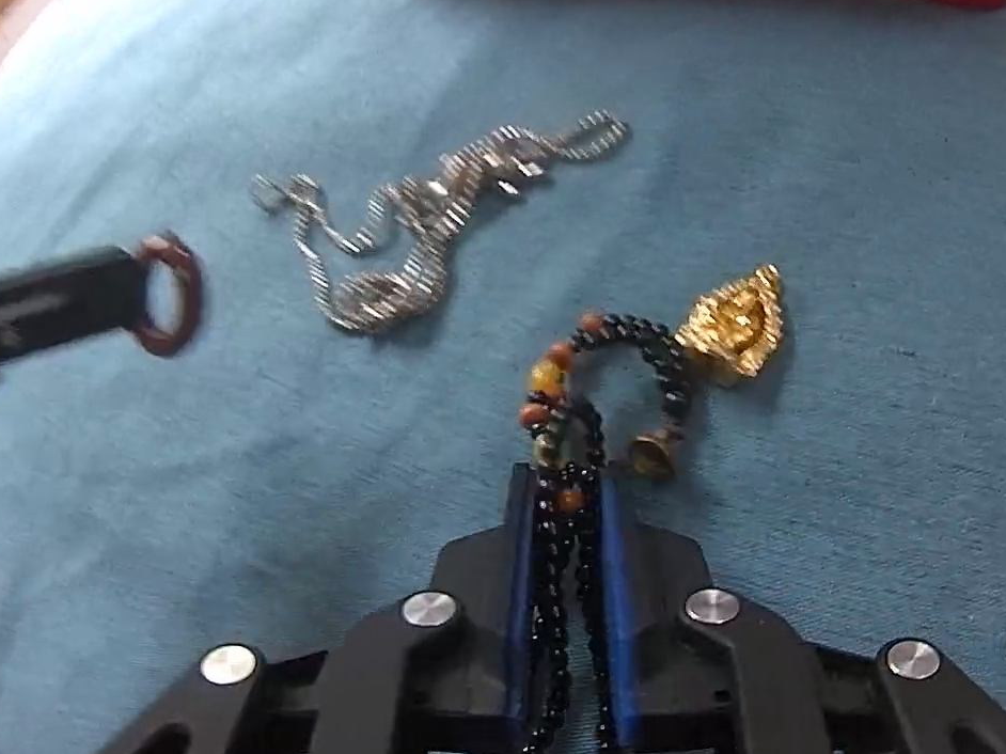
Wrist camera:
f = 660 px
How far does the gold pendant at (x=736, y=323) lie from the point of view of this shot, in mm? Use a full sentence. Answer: The gold pendant at (x=736, y=323) appears at a camera distance of 137 millimeters.
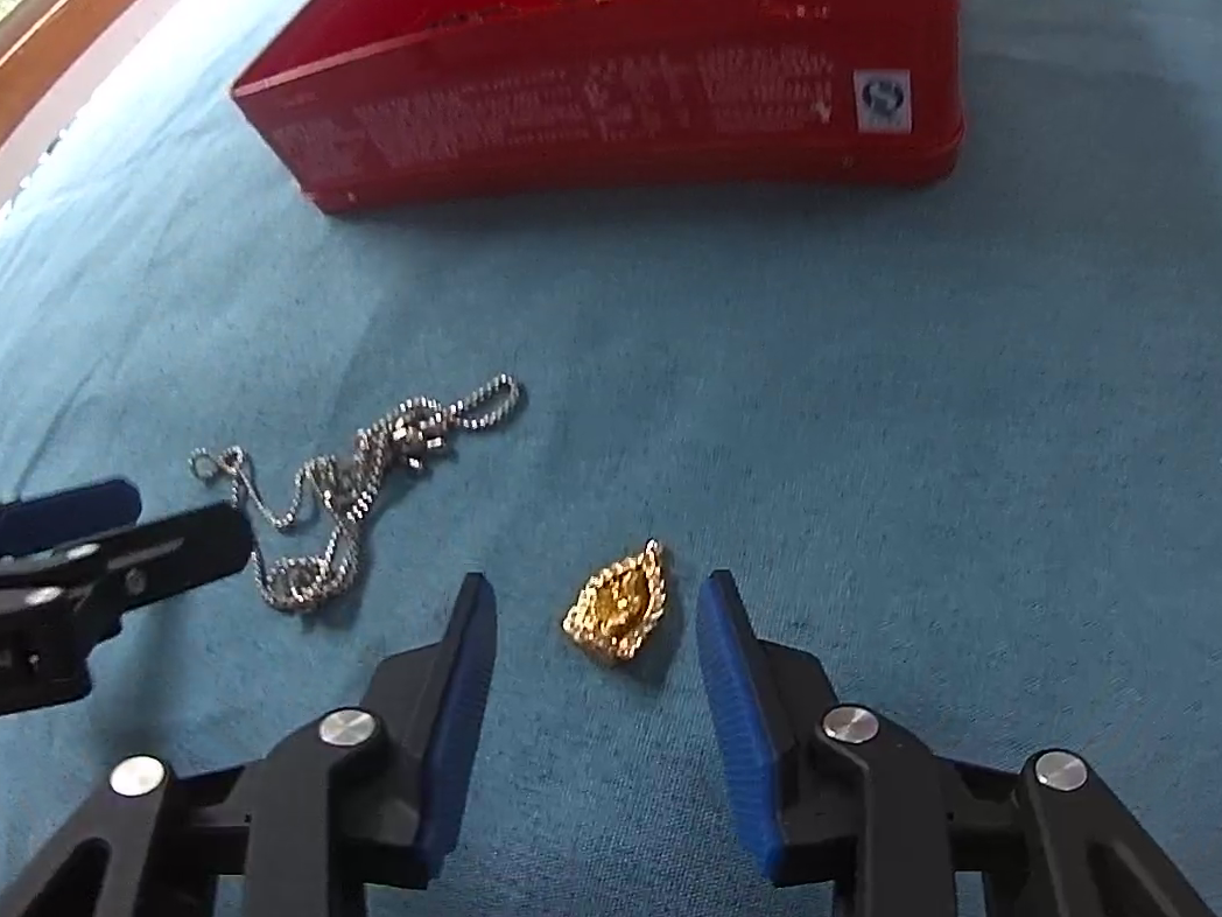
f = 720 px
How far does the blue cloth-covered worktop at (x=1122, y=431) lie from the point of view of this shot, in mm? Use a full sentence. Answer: The blue cloth-covered worktop at (x=1122, y=431) appears at a camera distance of 131 millimeters.
